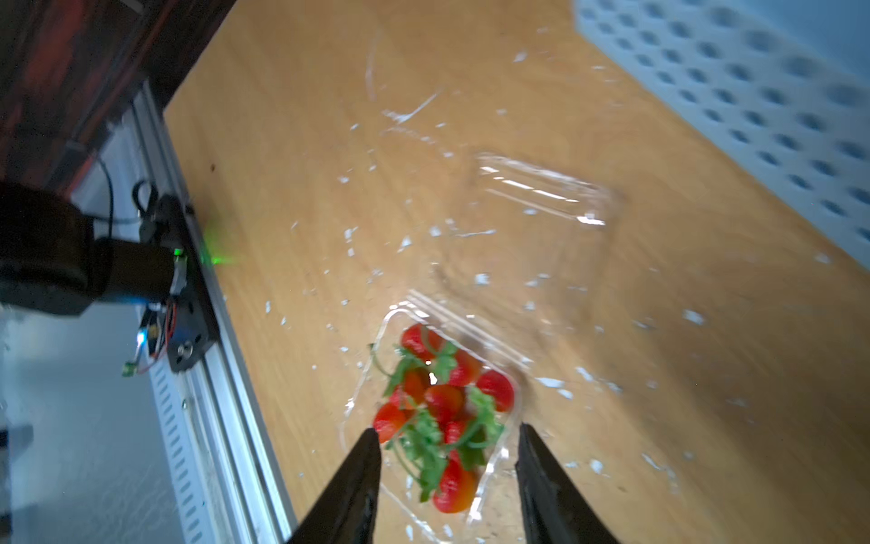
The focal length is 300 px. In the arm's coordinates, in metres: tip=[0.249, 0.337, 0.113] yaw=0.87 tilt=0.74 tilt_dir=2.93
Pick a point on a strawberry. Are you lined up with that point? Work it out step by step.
Strawberry: pixel (494, 382)
Going straight down, the gripper lands at: (502, 388)
Offset right in the picture ≈ -0.005 m
Offset up in the picture ≈ 0.003 m
Picture right, in the arm's axes = (cos(yaw), sin(yaw)) = (cos(0.87), sin(0.87)) = (0.645, 0.764)
Picture up, in the arm's axes = (-sin(yaw), cos(yaw)) = (-0.764, 0.645)
Move = offset right * picture right + offset up * picture up = -0.005 * (0.645, 0.764) + 0.003 * (-0.764, 0.645) = (-0.006, -0.002) m
New position = tip + move = (0.249, 0.337) + (-0.006, -0.002) = (0.243, 0.335) m
Distance to move = sqrt((-0.006)^2 + (-0.002)^2) = 0.006 m
Lined up (within 0.02 m)? 0.006 < 0.02, so yes
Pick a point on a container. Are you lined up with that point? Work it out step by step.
Container: pixel (503, 291)
Going straight down, the gripper lands at: (502, 388)
Offset right in the picture ≈ 0.000 m
Offset up in the picture ≈ 0.056 m
Picture right, in the arm's axes = (cos(yaw), sin(yaw)) = (cos(0.87), sin(0.87)) = (0.645, 0.764)
Picture up, in the arm's axes = (-sin(yaw), cos(yaw)) = (-0.764, 0.645)
Move = offset right * picture right + offset up * picture up = 0.000 * (0.645, 0.764) + 0.056 * (-0.764, 0.645) = (-0.043, 0.036) m
New position = tip + move = (0.249, 0.337) + (-0.043, 0.036) = (0.206, 0.373) m
Distance to move = sqrt((-0.043)^2 + 0.036^2) = 0.056 m
Lined up (within 0.02 m)? 0.056 >= 0.02, so no
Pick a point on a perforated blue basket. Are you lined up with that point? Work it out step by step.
Perforated blue basket: pixel (759, 70)
Going straight down, the gripper lands at: (502, 388)
Offset right in the picture ≈ 0.107 m
Offset up in the picture ≈ 0.119 m
Picture right, in the arm's axes = (cos(yaw), sin(yaw)) = (cos(0.87), sin(0.87)) = (0.645, 0.764)
Picture up, in the arm's axes = (-sin(yaw), cos(yaw)) = (-0.764, 0.645)
Move = offset right * picture right + offset up * picture up = 0.107 * (0.645, 0.764) + 0.119 * (-0.764, 0.645) = (-0.022, 0.159) m
New position = tip + move = (0.249, 0.337) + (-0.022, 0.159) = (0.227, 0.496) m
Distance to move = sqrt((-0.022)^2 + 0.159^2) = 0.161 m
Lined up (within 0.02 m)? 0.161 >= 0.02, so no
